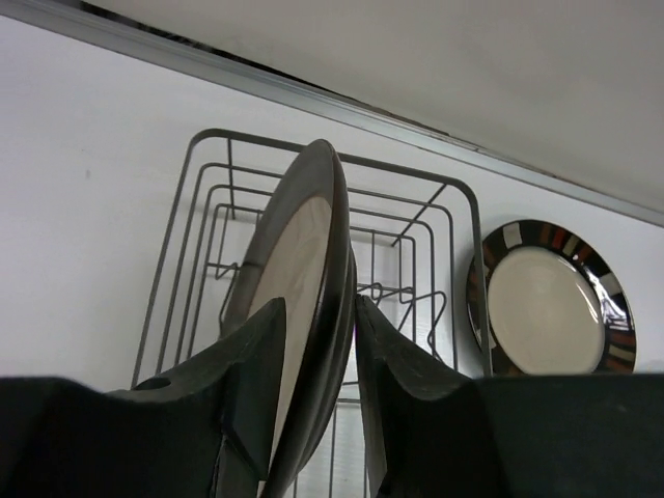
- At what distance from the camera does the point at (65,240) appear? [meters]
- 0.369 m.
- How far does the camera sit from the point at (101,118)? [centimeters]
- 41.9 cm.
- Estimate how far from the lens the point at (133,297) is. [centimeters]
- 36.7 cm.
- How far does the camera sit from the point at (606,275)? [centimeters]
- 49.6 cm.
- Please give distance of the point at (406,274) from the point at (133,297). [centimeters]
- 27.2 cm.
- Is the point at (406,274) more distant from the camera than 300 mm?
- Yes.
